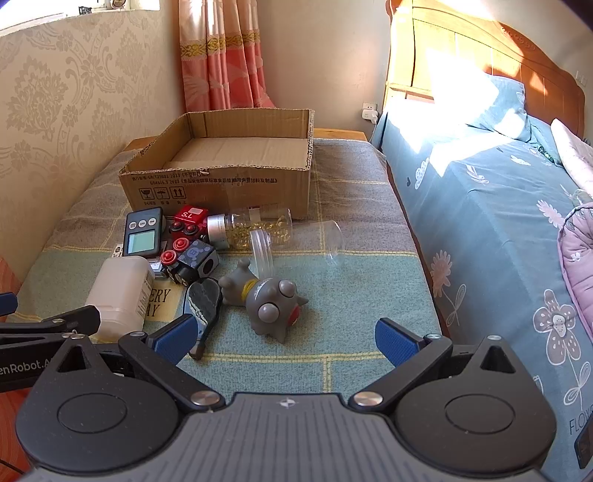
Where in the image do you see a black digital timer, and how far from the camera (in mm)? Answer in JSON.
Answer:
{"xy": [142, 231], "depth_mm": 303}

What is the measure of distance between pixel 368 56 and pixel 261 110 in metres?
1.170

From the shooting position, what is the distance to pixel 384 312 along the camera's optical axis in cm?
26.3

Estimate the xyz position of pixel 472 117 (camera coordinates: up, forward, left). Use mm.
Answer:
(671, 1005, -909)

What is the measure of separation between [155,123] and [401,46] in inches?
46.35

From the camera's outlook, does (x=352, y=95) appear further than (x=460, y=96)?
Yes

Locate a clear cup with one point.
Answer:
(296, 244)

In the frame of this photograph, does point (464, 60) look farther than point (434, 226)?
Yes

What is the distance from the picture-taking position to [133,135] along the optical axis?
0.601 meters

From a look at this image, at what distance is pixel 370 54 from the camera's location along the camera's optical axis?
1155mm

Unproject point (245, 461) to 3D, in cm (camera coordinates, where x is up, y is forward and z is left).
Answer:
(-3.6, 3.8, 0.7)

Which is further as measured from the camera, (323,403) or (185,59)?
(185,59)

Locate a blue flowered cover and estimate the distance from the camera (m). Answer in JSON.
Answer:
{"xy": [500, 222], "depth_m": 0.523}

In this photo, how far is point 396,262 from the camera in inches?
12.09

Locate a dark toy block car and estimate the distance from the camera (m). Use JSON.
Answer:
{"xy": [193, 261], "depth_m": 0.272}

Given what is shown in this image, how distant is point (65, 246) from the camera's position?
323 millimetres

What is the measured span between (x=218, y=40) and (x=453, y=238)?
3.246 ft

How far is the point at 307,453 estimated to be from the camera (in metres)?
0.041

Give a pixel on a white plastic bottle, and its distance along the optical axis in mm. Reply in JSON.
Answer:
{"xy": [118, 289], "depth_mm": 231}

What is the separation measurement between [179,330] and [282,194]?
23.8 centimetres

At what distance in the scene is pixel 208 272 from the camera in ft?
0.951

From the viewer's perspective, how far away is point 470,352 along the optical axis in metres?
0.075
